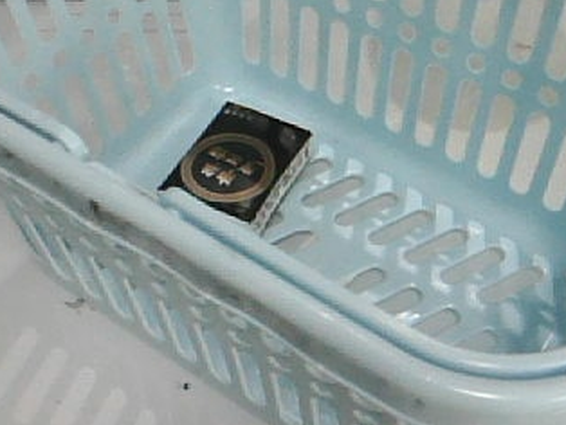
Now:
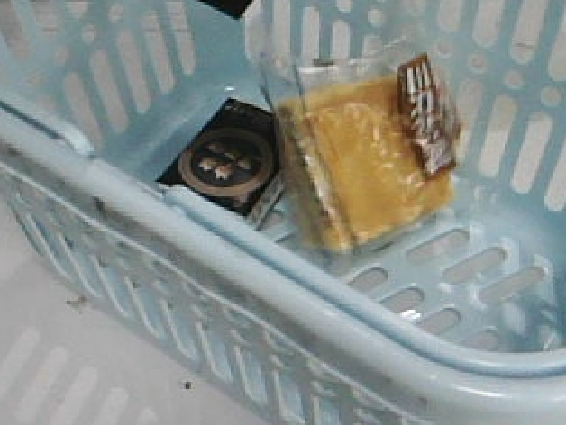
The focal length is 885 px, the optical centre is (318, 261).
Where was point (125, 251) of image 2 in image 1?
[123, 253]
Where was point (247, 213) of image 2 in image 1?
[251, 219]
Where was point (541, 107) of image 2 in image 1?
[540, 107]
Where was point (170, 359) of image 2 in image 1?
[169, 360]
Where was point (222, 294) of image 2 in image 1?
[218, 296]
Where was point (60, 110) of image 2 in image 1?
[56, 113]
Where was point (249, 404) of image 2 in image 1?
[248, 405]
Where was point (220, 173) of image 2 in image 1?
[223, 179]
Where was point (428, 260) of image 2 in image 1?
[426, 260]
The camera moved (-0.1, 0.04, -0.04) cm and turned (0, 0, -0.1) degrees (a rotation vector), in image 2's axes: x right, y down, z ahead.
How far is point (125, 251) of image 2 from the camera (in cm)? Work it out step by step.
Match in image 1: (123, 253)
Lens distortion: small
With the camera's turn undone = (123, 253) rotated by (0, 0, 0.1) degrees = (123, 253)
Shift in x = 123 - 125 = -2 px, too small to triangulate
Depth by eye ~ 34.0 cm
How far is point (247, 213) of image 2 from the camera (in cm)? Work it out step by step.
Match in image 1: (251, 219)
Lens distortion: small
With the camera's turn undone = (251, 219) rotated by (0, 0, 0.1) degrees = (251, 219)
Shift in y = 219 - 213 = 6 px, too small to triangulate
Depth by eye ~ 44.2 cm
